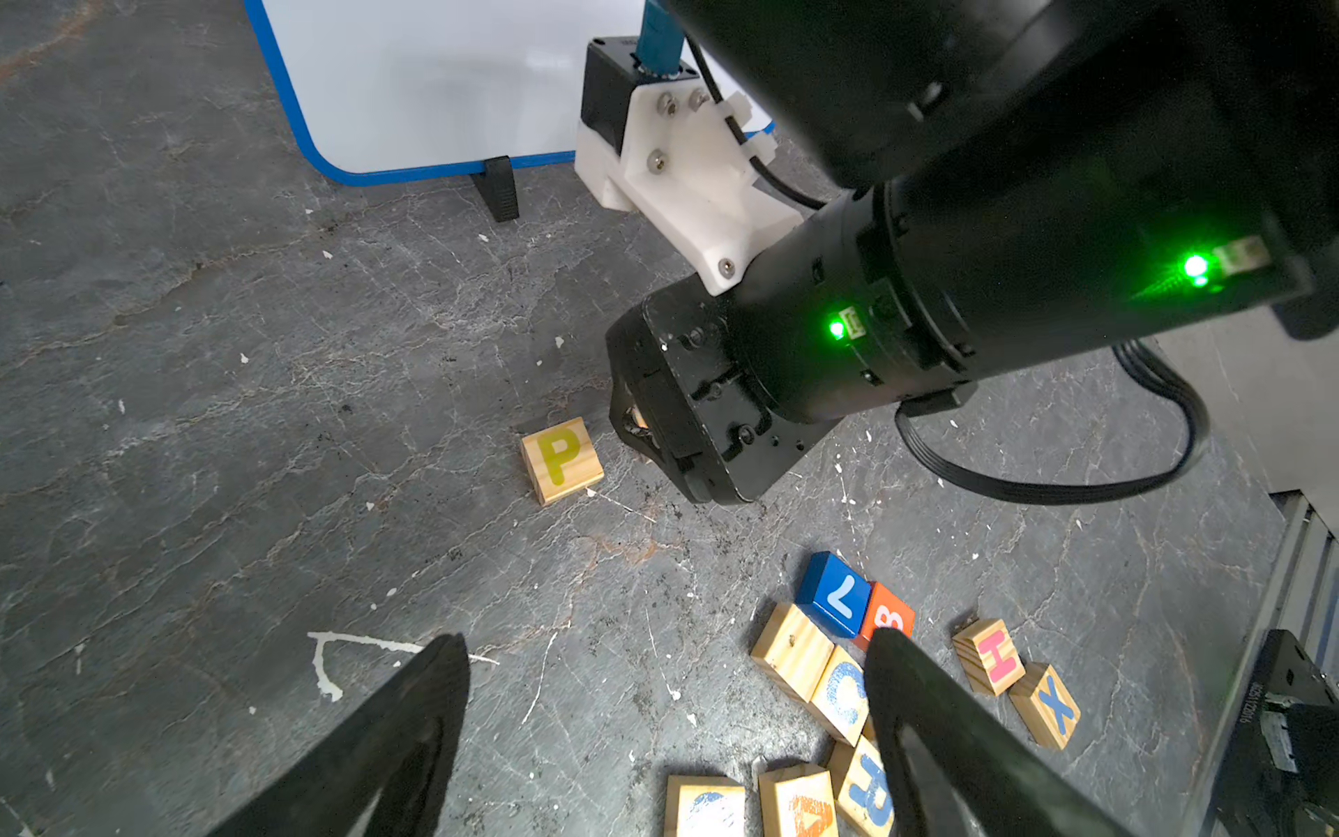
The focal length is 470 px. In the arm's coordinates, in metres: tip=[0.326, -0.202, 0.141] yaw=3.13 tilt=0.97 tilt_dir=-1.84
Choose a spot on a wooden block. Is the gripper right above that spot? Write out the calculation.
Wooden block: at (565, 469)
Where the gripper would land: (567, 653)
Offset right in the image ≈ -0.010 m
Offset up in the image ≈ 0.072 m
Image right, in the arm's axes = (cos(yaw), sin(yaw)) = (cos(3.13), sin(3.13)) = (-1.000, 0.012)
Image up, in the arm's axes = (-sin(yaw), cos(yaw)) = (-0.012, -1.000)
Move = offset right × image right + offset up × image up = -0.010 × (-1.000, 0.012) + 0.072 × (-0.012, -1.000) = (0.009, -0.072) m
New position = tip + move = (0.326, -0.202) + (0.009, -0.072) = (0.335, -0.274) m
Length of the move = √(0.009² + (-0.072)²) = 0.073 m
Lined up (within 0.02 m)? 0.073 ≥ 0.02, so no
